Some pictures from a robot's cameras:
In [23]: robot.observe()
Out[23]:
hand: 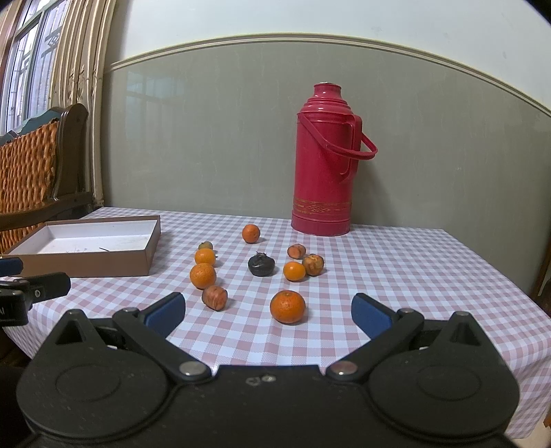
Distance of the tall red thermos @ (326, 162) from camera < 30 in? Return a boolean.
true
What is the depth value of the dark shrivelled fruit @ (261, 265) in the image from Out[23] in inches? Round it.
16
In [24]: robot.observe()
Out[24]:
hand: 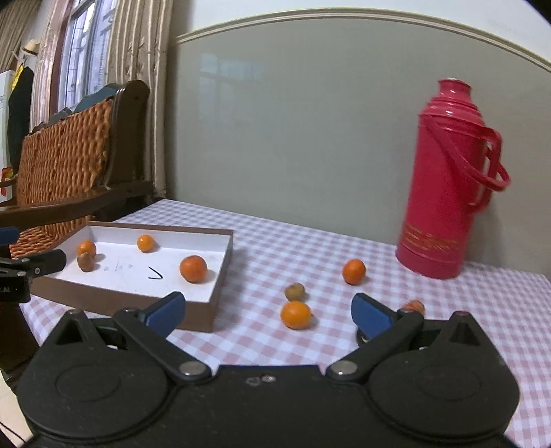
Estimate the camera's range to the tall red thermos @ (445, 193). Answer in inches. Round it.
14
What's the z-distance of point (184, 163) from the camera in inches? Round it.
30
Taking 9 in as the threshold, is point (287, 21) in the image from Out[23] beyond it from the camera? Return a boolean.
true
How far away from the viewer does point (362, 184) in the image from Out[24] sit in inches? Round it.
22
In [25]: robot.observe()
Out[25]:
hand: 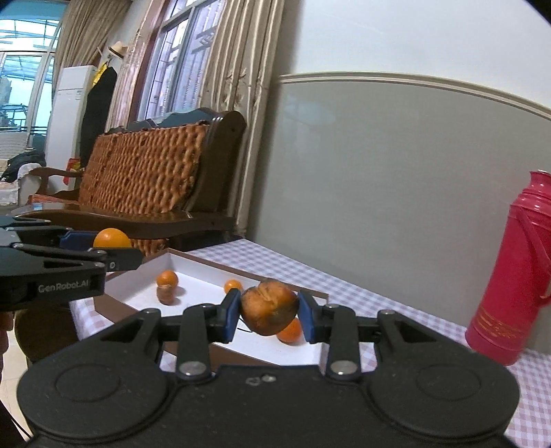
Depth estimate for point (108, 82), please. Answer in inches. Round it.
63
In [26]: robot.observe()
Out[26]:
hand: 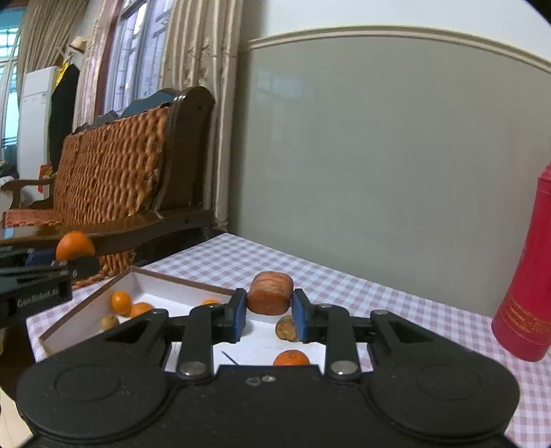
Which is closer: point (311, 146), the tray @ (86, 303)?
tray @ (86, 303)
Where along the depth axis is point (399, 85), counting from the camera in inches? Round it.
16
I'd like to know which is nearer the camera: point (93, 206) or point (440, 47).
point (440, 47)
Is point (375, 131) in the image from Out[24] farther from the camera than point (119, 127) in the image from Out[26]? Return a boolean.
false
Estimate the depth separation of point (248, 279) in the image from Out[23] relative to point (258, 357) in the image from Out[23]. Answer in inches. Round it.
6
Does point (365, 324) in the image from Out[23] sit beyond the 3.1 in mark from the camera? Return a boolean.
true
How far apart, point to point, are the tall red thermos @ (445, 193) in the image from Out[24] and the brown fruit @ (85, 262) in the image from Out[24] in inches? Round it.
24
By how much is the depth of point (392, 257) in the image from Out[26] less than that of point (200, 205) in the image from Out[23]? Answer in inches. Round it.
11
